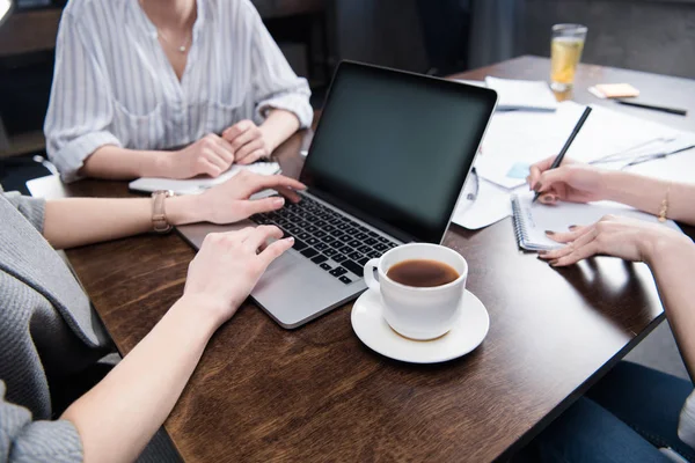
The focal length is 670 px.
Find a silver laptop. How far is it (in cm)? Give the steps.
Position in the image: (368, 184)
Edges: (264, 309), (454, 82)
Size in pixels = sqrt((454 - 264)^2 + (309 - 82)^2) = 296 px
Real size ≈ 36.6 cm
Depth = focal length * real size / size in pixels = 670 * 36.6 / 296 = 82.8 cm
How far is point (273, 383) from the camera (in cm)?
64.7
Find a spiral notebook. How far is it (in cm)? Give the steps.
Position in the image: (563, 219)
Edges: (514, 222), (672, 220)
Size in pixels = sqrt((672 - 514)^2 + (222 - 220)^2) = 158 px
Real size ≈ 20.6 cm
Depth = focal length * real size / size in pixels = 670 * 20.6 / 158 = 87.4 cm
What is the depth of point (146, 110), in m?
1.258
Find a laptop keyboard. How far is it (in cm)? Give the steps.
Position in the image: (328, 237)
Edges: (253, 215), (380, 256)
Size in pixels = sqrt((380 - 253)^2 + (256 - 215)^2) = 133 px
Real size ≈ 16.6 cm
Depth = focal length * real size / size in pixels = 670 * 16.6 / 133 = 83.6 cm
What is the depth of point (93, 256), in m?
0.861
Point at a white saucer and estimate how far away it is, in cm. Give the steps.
Position in the image: (419, 348)
Edges: (352, 328), (485, 335)
Size in pixels = sqrt((485 - 352)^2 + (335 - 328)^2) = 133 px
Real size ≈ 13.4 cm
Depth = focal length * real size / size in pixels = 670 * 13.4 / 133 = 67.5 cm
